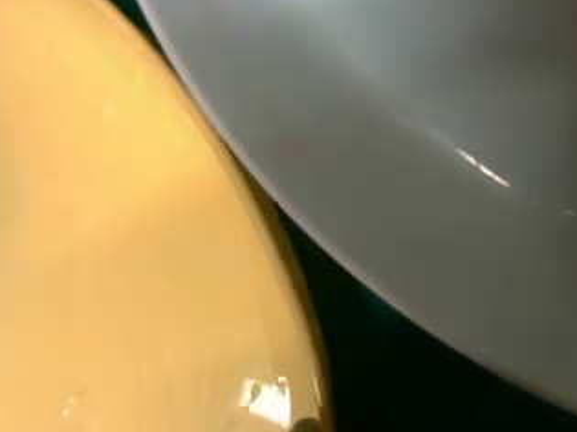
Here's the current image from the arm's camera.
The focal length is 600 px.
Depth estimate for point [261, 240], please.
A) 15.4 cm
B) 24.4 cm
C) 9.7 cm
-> C
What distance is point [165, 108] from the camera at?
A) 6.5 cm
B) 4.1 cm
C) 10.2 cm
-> C
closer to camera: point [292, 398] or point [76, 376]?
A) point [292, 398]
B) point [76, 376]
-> A
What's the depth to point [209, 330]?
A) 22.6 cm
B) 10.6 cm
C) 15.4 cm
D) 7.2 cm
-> B
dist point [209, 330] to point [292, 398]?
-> 1.9 cm
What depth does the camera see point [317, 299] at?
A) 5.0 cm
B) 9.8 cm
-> B
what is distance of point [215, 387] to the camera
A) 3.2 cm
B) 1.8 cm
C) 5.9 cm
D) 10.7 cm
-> D
